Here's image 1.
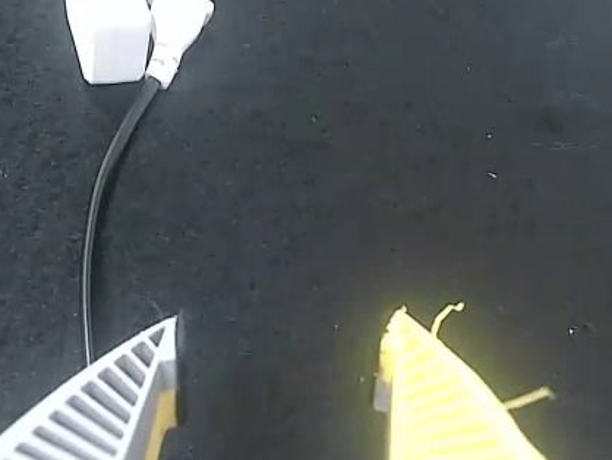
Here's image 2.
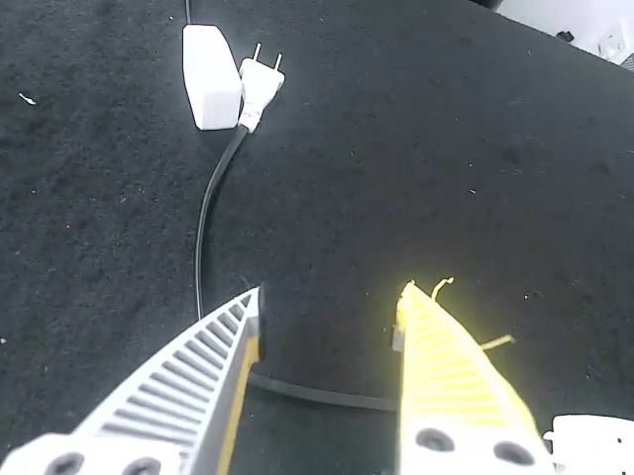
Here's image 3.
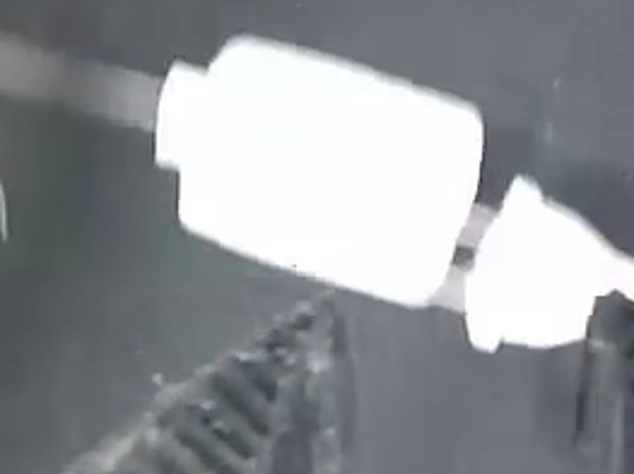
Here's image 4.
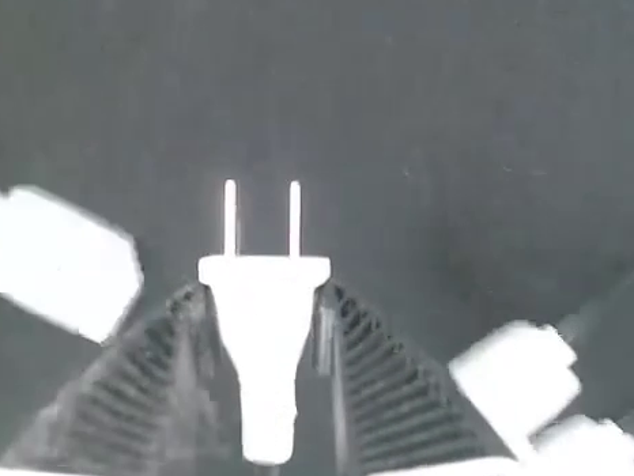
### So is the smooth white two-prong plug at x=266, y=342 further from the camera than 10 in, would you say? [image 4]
No

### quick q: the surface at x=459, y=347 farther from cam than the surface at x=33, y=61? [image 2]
No

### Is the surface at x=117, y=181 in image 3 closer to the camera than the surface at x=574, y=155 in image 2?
Yes

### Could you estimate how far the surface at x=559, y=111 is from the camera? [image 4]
11.0 in

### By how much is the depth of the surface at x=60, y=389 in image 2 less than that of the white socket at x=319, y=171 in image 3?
1.2 in

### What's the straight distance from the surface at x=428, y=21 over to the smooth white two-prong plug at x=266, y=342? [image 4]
7.4 in

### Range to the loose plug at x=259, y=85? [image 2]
9.6 in

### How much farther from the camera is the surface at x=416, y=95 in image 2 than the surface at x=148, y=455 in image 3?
7.4 in

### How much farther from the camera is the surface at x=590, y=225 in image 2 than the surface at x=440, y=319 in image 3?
2.4 in

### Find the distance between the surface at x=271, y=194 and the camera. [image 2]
8.7 in

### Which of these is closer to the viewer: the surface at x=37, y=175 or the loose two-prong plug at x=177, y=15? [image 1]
The surface at x=37, y=175

